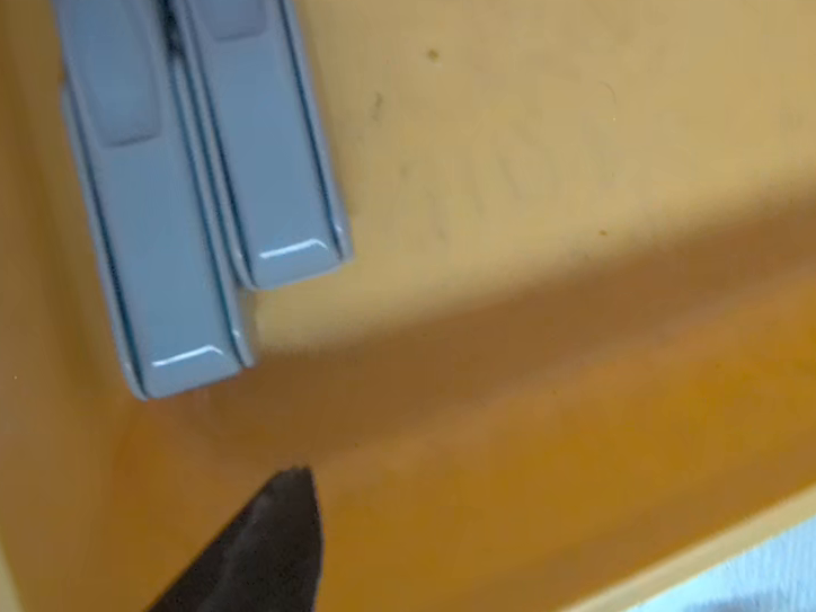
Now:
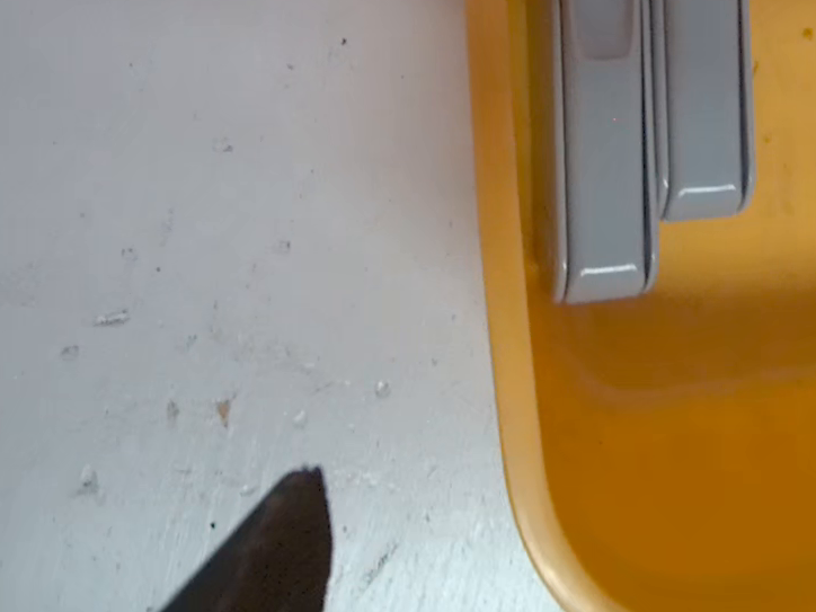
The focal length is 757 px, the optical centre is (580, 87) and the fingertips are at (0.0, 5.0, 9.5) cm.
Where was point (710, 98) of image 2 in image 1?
[272, 157]
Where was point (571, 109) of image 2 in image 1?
[104, 202]
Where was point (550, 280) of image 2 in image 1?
[120, 381]
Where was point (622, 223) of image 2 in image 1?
[193, 307]
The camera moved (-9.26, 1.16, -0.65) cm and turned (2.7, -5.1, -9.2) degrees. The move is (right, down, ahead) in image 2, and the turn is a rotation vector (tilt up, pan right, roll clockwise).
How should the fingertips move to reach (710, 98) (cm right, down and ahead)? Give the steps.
Match in image 1: (272, 157)
Lens distortion: small
With the camera's turn undone = (272, 157) rotated by (-2.7, 5.1, 9.2) degrees = (337, 147)
Parallax in x = 337 - 710 = -373 px
Pixels from centre = 337 - 580 = -243 px
Depth = (focal length · move right - pixels from centre · move ahead) / parallax = (757 · (-9.26) - (-243) · (-0.65)) / (-373) = (-7009.82 - 157.95) / (-373) = -7167.77 / (-373) = 19.2 cm
Right of the camera = (x - centre x) · depth / focal length = (710 - 580) · 19.2 / 757 = 3.3 cm
Down from the camera = (y - centre y) · depth / focal length = (98 - 87) · 19.2 / 757 = 0.3 cm
From the fingertips = (right, down, depth) - fingertips = (3.3, 0.3, 19.2) - (0.0, 5.0, 9.5) = (3.3, -4.7, 9.7) cm
Is that point where the fingertips would close? no
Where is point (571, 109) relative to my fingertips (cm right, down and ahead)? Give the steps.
Match in image 1: (104, 202)
Lens distortion: small
With the camera's turn undone = (104, 202) rotated by (-2.7, 5.1, 9.2) degrees = (176, 163)
Parallax in x = 176 - 571 = -395 px
Pixels from centre = 176 - 580 = -404 px
Depth = (focal length · move right - pixels from centre · move ahead) / parallax = (757 · (-9.26) - (-404) · (-0.65)) / (-395) = (-7009.82 - 262.6) / (-395) = -7272.42 / (-395) = 18.4 cm
Right of the camera = (x - centre x) · depth / focal length = (571 - 580) · 18.4 / 757 = -0.2 cm
Down from the camera = (y - centre y) · depth / focal length = (109 - 87) · 18.4 / 757 = 0.5 cm
From the fingertips = (right, down, depth) - fingertips = (-0.2, 0.5, 18.4) - (0.0, 5.0, 9.5) = (-0.2, -4.5, 8.9) cm
Is that point where the fingertips would close? no
